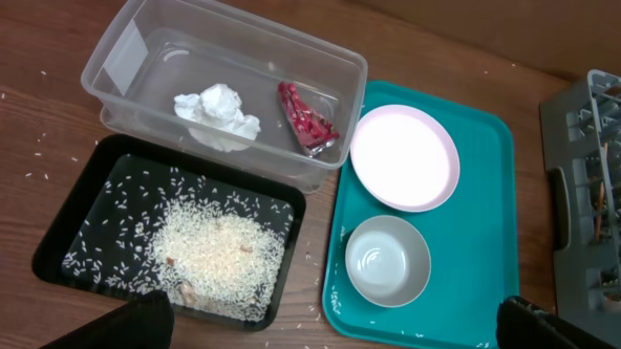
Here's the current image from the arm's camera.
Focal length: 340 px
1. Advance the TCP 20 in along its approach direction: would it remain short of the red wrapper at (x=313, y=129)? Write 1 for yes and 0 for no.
0
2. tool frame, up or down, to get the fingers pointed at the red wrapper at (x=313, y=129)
The gripper should go down.
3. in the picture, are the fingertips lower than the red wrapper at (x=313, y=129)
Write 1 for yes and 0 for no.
1.
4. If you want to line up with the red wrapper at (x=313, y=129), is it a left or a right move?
Left, no doubt.
